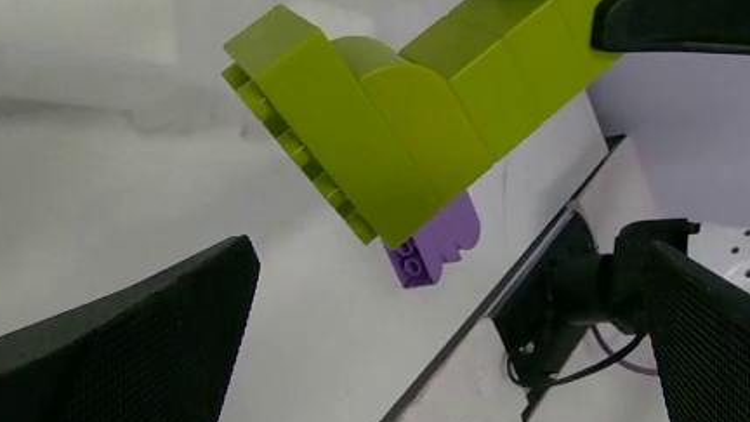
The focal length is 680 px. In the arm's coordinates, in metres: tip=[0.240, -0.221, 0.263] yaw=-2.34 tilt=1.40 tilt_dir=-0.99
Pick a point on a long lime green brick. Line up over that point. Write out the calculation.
Long lime green brick: at (391, 131)
Where the gripper would land: (9, 346)
Gap right in the image ≈ -0.002 m
Gap up in the image ≈ 0.033 m
Image right, in the arm's axes = (cos(yaw), sin(yaw)) = (cos(-2.34), sin(-2.34)) = (-0.696, -0.718)
Image up, in the arm's axes = (-sin(yaw), cos(yaw)) = (0.718, -0.696)
Move = gap right × image right + gap up × image up = -0.002 × (-0.696, -0.718) + 0.033 × (0.718, -0.696) = (0.025, -0.022) m
Target = tip + move = (0.240, -0.221) + (0.025, -0.022) = (0.265, -0.243) m
Distance to move = √(0.025² + (-0.022)²) = 0.033 m
Lined up to begin with (within 0.02 m)? 0.033 ≥ 0.02, so no
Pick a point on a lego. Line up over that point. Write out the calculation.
Lego: at (452, 233)
Where the gripper would land: (9, 346)
Gap right in the image ≈ 0.258 m
Gap up in the image ≈ 0.115 m
Image right, in the arm's axes = (cos(yaw), sin(yaw)) = (cos(-2.34), sin(-2.34)) = (-0.696, -0.718)
Image up, in the arm's axes = (-sin(yaw), cos(yaw)) = (0.718, -0.696)
Move = gap right × image right + gap up × image up = 0.258 × (-0.696, -0.718) + 0.115 × (0.718, -0.696) = (-0.097, -0.265) m
Target = tip + move = (0.240, -0.221) + (-0.097, -0.265) = (0.143, -0.486) m
Distance to move = √((-0.097)² + (-0.265)²) = 0.282 m
Lined up to begin with (within 0.02 m)? 0.282 ≥ 0.02, so no
